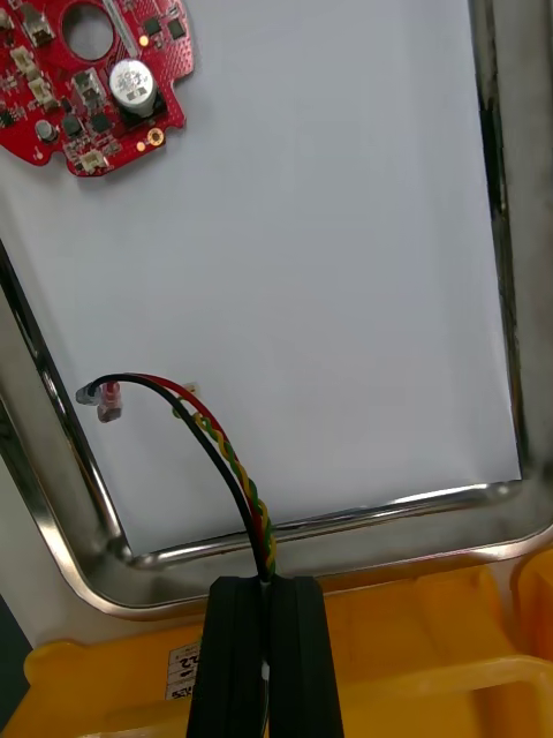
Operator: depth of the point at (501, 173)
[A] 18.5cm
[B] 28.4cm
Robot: A
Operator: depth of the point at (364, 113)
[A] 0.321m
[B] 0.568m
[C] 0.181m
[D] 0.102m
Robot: C
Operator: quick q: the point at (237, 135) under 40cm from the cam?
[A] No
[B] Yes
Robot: B
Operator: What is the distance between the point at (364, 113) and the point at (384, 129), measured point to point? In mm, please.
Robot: 10mm
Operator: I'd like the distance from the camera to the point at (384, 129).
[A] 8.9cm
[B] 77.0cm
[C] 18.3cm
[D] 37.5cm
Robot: C
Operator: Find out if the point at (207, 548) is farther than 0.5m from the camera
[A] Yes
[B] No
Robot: B
